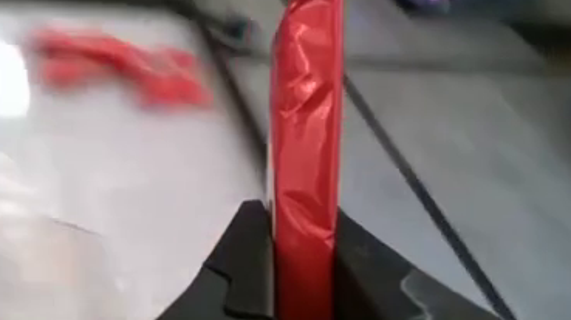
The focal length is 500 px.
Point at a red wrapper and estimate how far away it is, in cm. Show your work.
Pixel: (307, 48)
Edges: (272, 188), (335, 190)
Apparent size = √((335 - 272)² + (190 - 188)²) = 63 px
Actual size ≈ 1.0 cm
Depth = focal length × actual size / apparent size = 500 × 1.0 / 63 = 7.9 cm
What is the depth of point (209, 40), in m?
0.575
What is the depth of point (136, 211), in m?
0.399
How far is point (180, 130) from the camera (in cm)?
47.5
